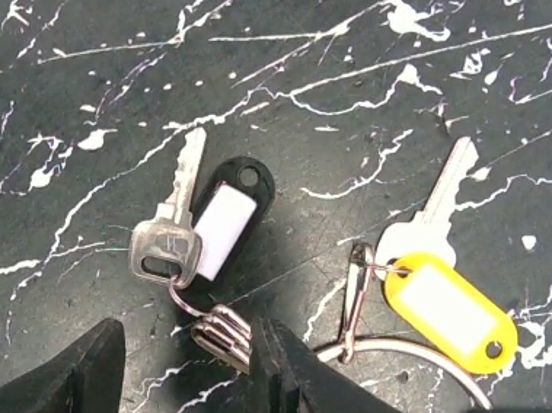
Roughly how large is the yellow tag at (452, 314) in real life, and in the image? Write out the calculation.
Real size: about 4.9 cm
Edges: (393, 264), (508, 362)
Size in the image = sqrt((508 - 393)^2 + (362 - 264)^2) = 151 px
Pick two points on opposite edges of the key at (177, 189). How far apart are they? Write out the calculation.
Real size: about 5.0 cm
Edges: (158, 280), (191, 131)
Size in the image = sqrt((191 - 158)^2 + (280 - 131)^2) = 153 px
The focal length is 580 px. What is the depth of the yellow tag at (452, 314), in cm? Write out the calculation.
Depth = focal length * real size / size in the image = 580 * 4.9 / 151 = 18.8 cm
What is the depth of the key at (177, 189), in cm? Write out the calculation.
Depth = focal length * real size / size in the image = 580 * 5.0 / 153 = 19.0 cm
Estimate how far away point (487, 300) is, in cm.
18.1
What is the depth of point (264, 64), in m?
0.188
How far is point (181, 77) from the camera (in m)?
0.190
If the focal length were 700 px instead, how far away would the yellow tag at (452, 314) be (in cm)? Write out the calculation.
Depth = focal length * real size / size in the image = 700 * 4.9 / 151 = 22.7 cm
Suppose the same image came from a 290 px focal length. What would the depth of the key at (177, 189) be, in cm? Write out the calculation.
Depth = focal length * real size / size in the image = 290 * 5.0 / 153 = 9.5 cm
